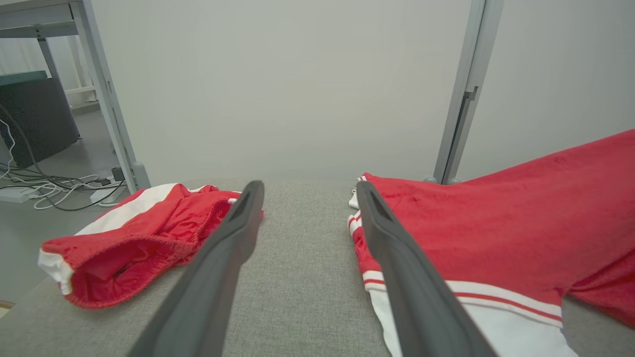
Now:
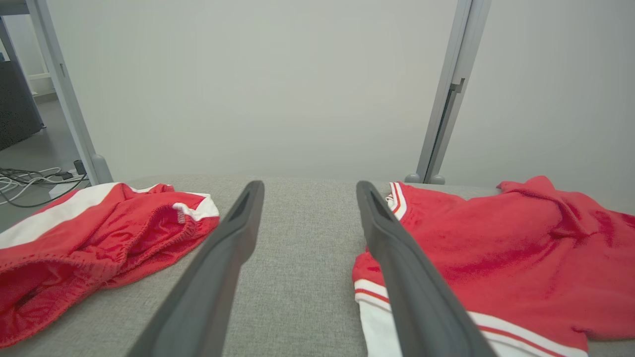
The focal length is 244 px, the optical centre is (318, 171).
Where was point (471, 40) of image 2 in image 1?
[482, 50]
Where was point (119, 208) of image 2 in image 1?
[182, 203]
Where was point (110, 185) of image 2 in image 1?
[169, 186]
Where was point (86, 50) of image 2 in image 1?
[131, 69]
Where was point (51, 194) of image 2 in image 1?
[92, 199]
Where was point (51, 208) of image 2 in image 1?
[127, 203]
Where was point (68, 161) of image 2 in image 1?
[105, 169]
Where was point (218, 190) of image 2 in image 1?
hidden
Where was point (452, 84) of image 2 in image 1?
[466, 92]
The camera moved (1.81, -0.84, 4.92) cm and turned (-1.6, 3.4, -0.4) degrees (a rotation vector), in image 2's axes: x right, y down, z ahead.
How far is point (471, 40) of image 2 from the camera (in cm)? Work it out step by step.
In image 1: (482, 50)
Lens distortion: small
With the camera's turn undone = (482, 50) rotated by (1.6, -3.4, 0.4) degrees = (465, 47)
Shift in y = 47 − 40 = 7 px, too small to triangulate
Estimated depth ≈ 53.2 cm
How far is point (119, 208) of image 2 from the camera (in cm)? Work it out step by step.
In image 1: (182, 203)
Lens distortion: too large to triangulate
Estimated depth ≈ 25.5 cm
